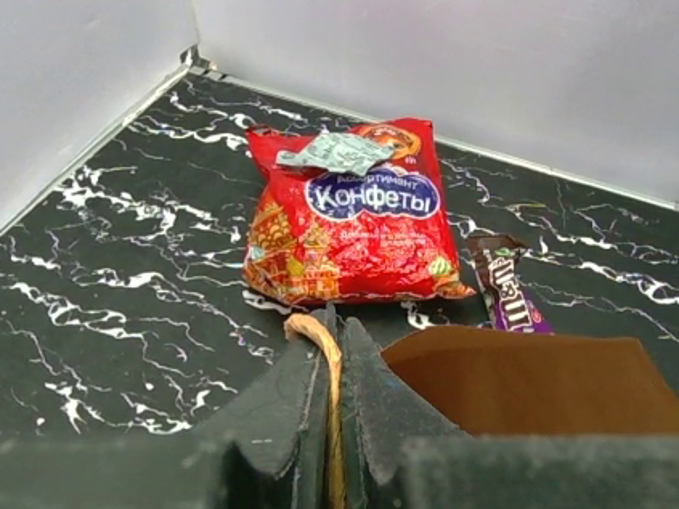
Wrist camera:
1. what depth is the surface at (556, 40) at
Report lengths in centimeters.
63.0
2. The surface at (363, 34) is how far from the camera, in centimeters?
73.7
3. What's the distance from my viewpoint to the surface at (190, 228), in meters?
0.655
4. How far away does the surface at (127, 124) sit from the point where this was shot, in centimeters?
77.8
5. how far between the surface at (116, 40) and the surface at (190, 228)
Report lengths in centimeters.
27.9
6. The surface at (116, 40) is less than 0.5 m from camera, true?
no
